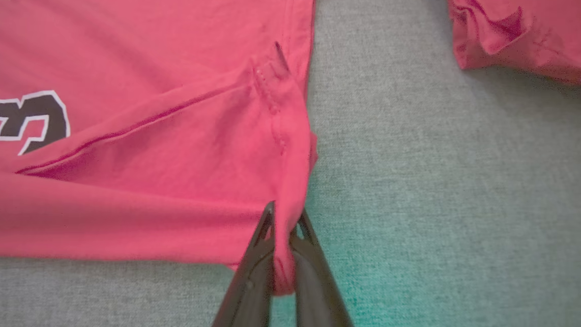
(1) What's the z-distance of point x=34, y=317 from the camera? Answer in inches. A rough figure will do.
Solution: 4 inches
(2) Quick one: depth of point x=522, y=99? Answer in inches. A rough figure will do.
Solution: 6 inches
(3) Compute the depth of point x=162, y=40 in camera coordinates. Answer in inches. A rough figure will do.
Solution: 6 inches
